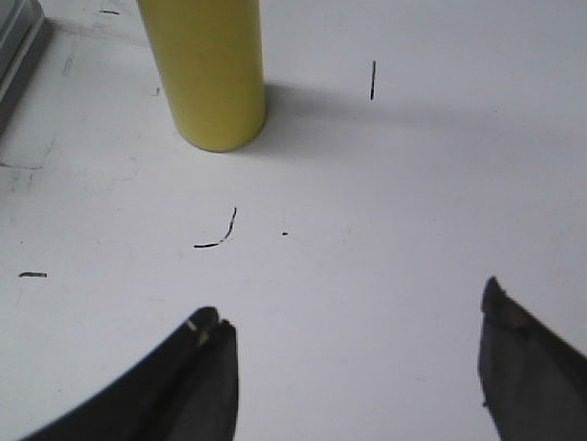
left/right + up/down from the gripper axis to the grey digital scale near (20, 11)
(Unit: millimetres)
221 mm left, 59 mm up

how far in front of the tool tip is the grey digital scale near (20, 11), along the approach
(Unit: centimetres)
around 28.0 cm

